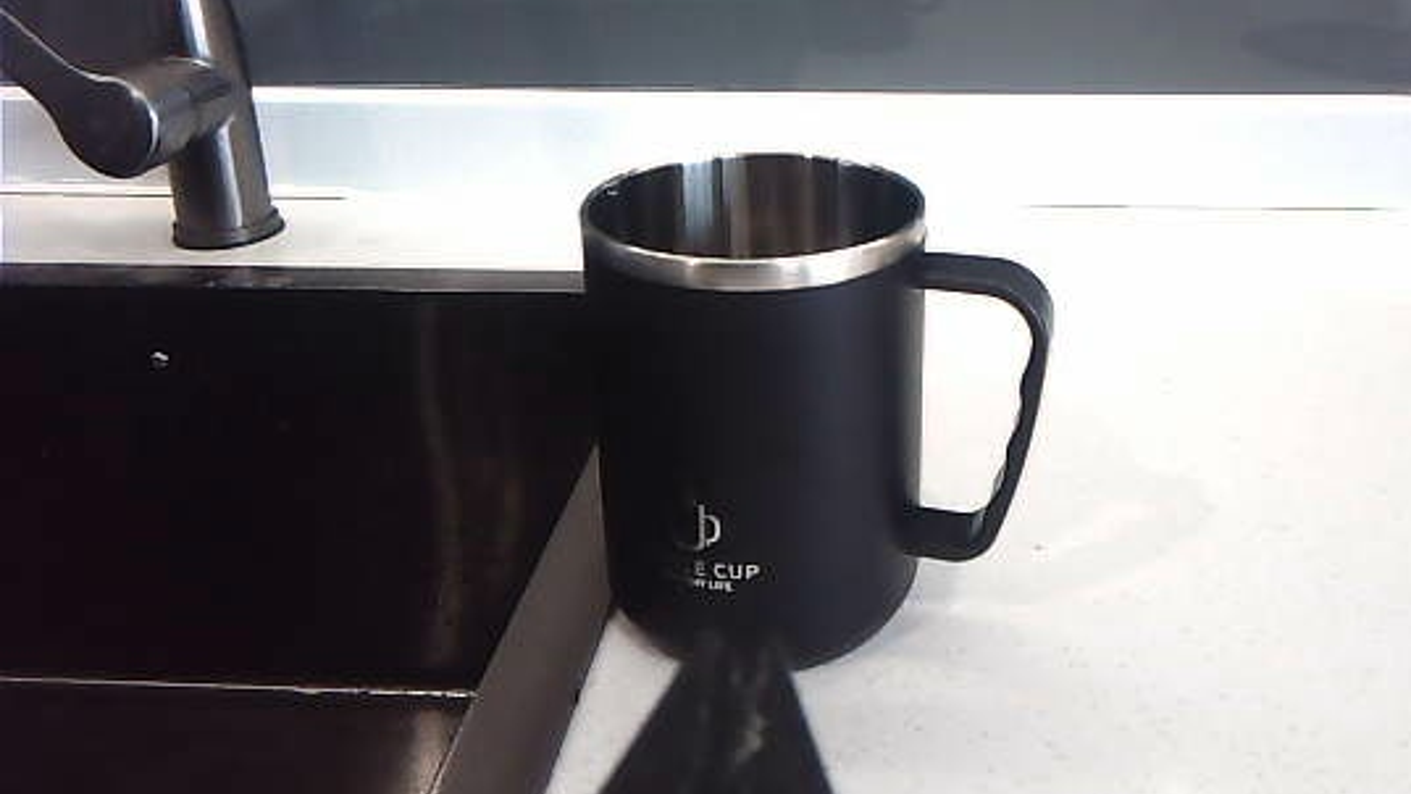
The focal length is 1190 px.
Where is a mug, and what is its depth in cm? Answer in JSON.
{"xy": [755, 414], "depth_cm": 25.6}
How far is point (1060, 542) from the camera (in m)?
0.34
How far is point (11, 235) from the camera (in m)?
0.58
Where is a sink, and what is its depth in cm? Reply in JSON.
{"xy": [240, 492], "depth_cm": 53.0}
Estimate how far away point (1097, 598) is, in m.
0.32
